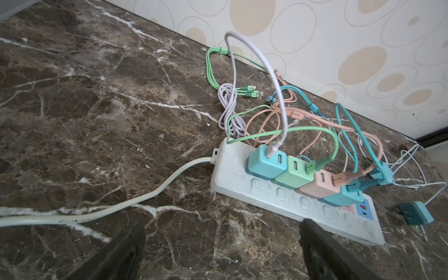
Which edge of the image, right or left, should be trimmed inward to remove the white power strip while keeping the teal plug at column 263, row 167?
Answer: Right.
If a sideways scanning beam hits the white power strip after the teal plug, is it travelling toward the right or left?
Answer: Right.
